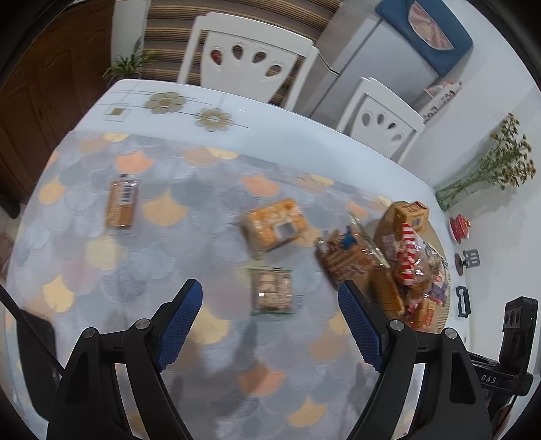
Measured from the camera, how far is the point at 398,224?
323mm

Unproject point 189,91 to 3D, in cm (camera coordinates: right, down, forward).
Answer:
(-17.7, -30.5, 37.1)

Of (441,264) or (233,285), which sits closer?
(233,285)

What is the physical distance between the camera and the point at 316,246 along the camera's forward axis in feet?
0.993

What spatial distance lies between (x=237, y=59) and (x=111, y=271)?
0.609 m

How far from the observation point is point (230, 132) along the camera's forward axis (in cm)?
35.4

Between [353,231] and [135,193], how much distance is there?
288 millimetres

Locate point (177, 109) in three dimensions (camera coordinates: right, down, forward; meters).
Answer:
(-0.179, -0.230, 0.335)

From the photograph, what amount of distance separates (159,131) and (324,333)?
1.357 ft

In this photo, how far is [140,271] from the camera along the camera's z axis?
19.9 cm

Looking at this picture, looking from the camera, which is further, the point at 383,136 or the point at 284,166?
the point at 383,136

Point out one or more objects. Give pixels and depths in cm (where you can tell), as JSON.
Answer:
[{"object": "clear biscuit bag", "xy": [345, 257]}, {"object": "small green-edged packet", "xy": [272, 292], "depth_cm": 23.4}, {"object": "black clip", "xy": [462, 301]}, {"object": "slim brown bar", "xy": [122, 203], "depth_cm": 20.9}, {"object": "orange bread pack", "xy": [276, 225], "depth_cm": 25.3}, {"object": "red lidded cup", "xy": [460, 226]}]

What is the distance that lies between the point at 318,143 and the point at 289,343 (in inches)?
16.01

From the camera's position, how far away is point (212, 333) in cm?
20.4

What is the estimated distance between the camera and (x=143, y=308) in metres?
0.185

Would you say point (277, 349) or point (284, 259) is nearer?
point (277, 349)

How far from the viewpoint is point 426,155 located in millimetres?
652

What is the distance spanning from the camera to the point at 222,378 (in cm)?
18.4
